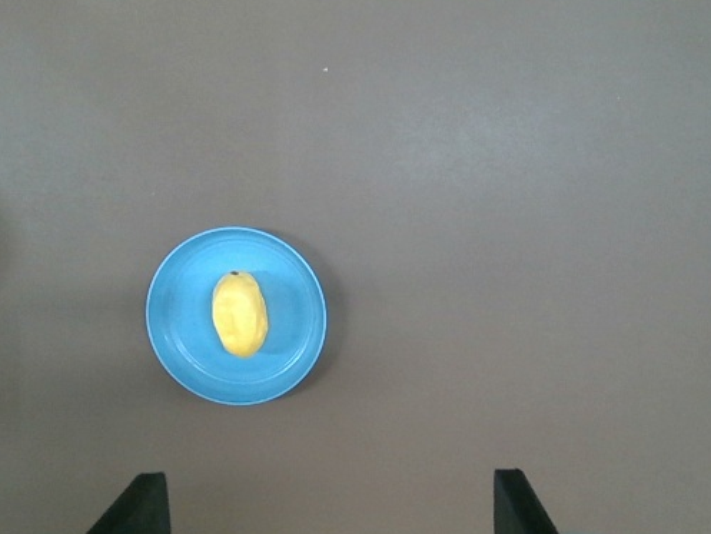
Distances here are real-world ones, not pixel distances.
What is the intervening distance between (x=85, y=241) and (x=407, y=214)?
35.9 centimetres

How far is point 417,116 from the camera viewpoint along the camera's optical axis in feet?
1.94

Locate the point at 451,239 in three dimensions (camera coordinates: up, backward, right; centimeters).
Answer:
(3.0, -60.5, 10.5)

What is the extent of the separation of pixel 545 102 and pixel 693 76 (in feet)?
0.51

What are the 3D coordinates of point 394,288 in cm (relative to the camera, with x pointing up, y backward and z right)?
(-2.4, -61.4, 4.3)

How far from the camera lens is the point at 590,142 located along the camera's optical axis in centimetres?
58.6

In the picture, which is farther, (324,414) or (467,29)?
(324,414)

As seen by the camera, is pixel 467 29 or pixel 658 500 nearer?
pixel 467 29

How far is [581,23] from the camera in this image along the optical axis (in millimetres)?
573

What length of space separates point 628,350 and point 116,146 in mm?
609

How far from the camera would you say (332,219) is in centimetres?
60.7

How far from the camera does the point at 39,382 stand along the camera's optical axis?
64.4cm

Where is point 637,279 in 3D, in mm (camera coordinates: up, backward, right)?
(-14, -601, 311)

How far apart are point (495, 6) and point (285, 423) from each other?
20.02 inches

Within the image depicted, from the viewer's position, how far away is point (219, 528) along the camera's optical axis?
65.7 cm

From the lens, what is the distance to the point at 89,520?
26.06 inches

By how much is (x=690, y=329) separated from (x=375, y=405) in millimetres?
363

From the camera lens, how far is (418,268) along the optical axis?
610mm

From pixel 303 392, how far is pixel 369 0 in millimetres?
431

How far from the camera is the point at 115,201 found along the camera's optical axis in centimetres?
61.5
